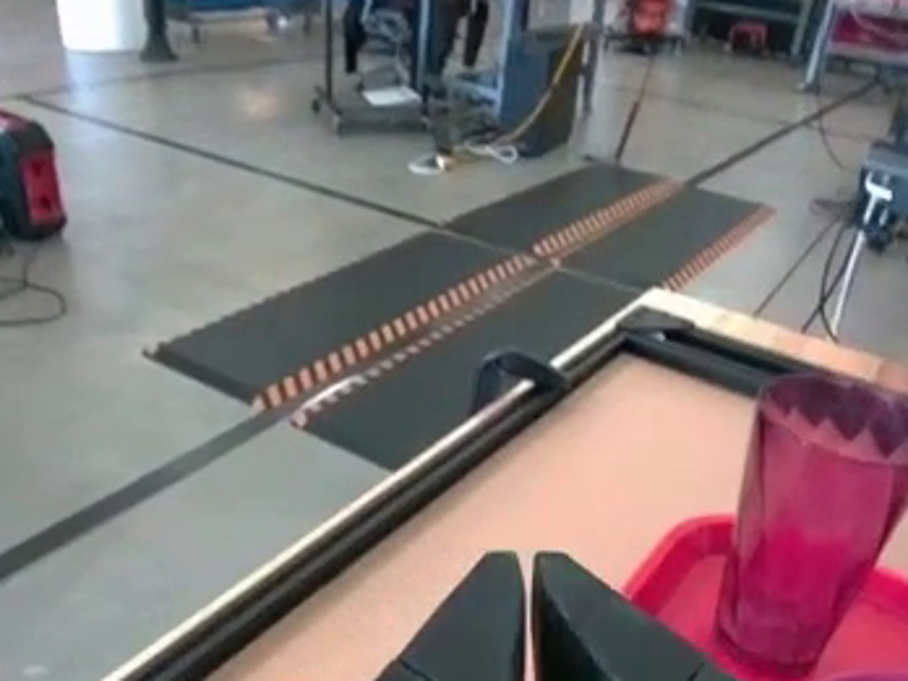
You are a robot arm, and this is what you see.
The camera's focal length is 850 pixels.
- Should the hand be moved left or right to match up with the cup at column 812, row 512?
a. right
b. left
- a
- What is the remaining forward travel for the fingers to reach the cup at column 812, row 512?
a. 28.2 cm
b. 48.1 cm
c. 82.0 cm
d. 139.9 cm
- a
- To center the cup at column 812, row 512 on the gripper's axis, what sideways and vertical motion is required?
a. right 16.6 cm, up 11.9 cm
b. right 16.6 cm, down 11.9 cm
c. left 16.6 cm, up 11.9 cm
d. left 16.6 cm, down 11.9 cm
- b
